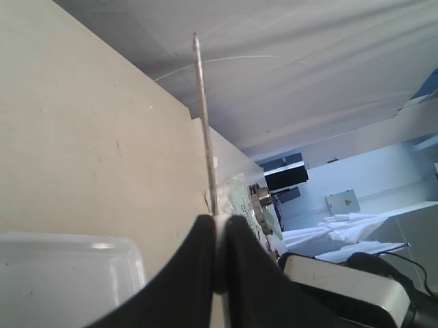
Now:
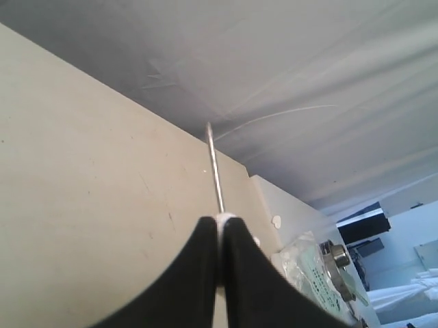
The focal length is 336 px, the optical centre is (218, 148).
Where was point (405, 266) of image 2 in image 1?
[316, 211]
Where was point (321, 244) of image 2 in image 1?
[249, 186]
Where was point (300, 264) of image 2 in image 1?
[231, 199]
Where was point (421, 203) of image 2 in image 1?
[337, 159]
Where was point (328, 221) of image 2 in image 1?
[257, 168]
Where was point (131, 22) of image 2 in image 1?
out of view
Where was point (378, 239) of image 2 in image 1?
[297, 188]
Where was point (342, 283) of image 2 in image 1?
[263, 220]
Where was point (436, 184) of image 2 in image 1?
[351, 143]
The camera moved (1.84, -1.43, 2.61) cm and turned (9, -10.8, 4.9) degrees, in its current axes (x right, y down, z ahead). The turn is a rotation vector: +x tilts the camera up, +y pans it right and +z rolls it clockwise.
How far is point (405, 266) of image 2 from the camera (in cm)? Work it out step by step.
In image 1: (316, 211)
Lens distortion: small
Without the rotation = (316, 211) rotated by (-9, 10.8, -4.9) degrees = (404, 263)
Parallax in y = 263 - 266 = -3 px, too small to triangulate
Estimated depth: about 542.6 cm
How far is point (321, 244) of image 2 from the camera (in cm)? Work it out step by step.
In image 1: (249, 186)
Lens distortion: small
Without the rotation = (249, 186) rotated by (-9, 10.8, -4.9) degrees = (323, 238)
Parallax in y = 238 - 244 = -6 px, too small to triangulate
Estimated depth: about 120.0 cm
